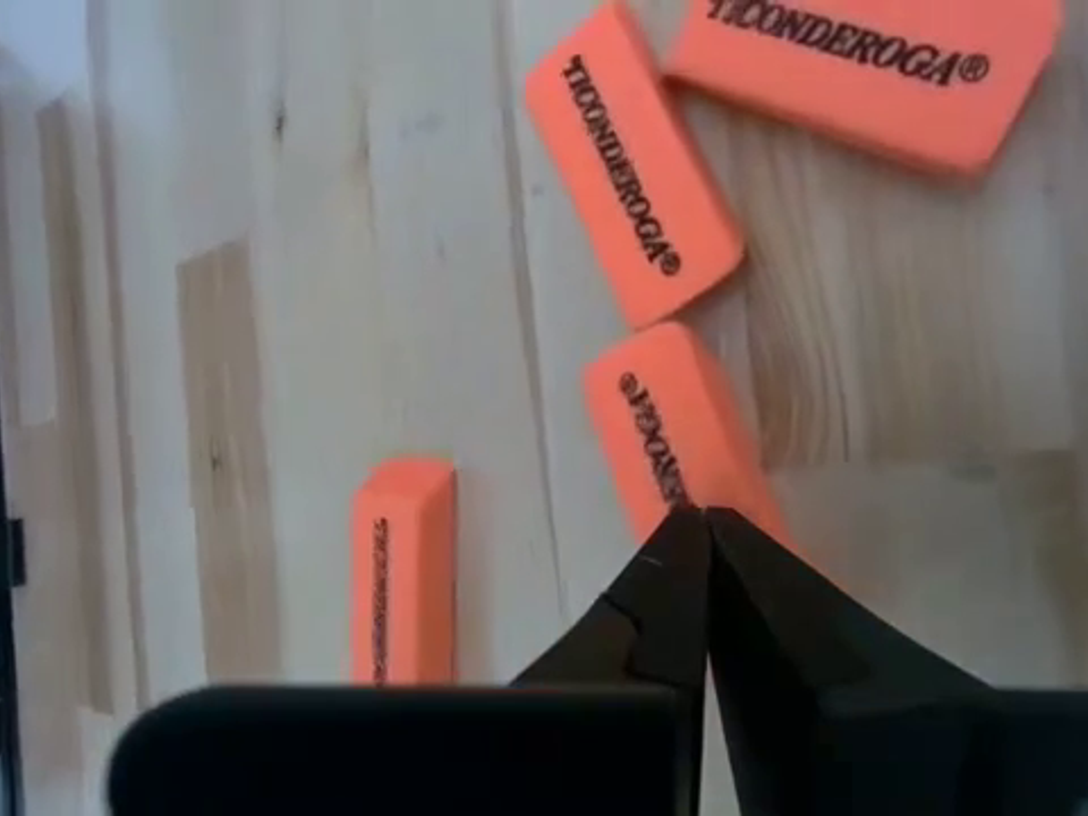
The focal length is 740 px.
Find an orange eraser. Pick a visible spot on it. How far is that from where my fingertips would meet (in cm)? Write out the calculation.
Where the fingertips would meet: pixel (705, 533), depth ≈ 10.9 cm
Orange eraser: pixel (626, 159), depth ≈ 12.0 cm
Forward = object depth - fingertip depth = 12.0 - 10.9 = 1.1 cm
Right of the fingertips ≈ -1.2 cm
Down from the fingertips ≈ -5.9 cm
Straight-line distance = √(forward² + right² + down²) = √(1.1² + (-1.2)² + (-5.9)²) = 6.1 cm
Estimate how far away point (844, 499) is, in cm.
11.2
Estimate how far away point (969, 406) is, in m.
0.102
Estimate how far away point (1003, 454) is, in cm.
10.0
